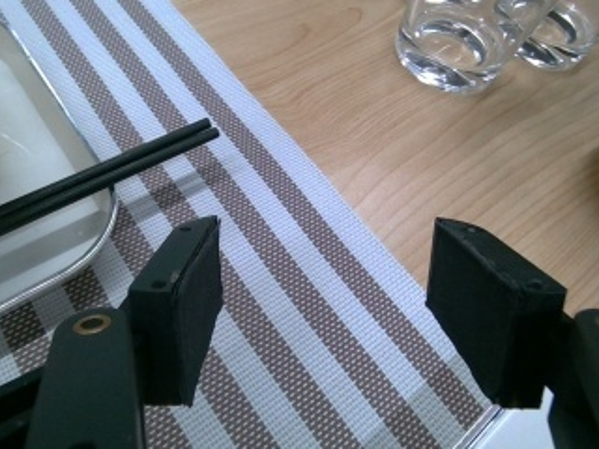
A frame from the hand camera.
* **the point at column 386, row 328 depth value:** 16 centimetres.
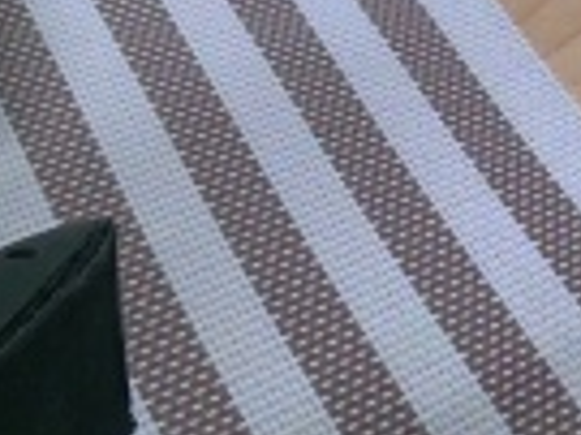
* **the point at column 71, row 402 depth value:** 9 centimetres.
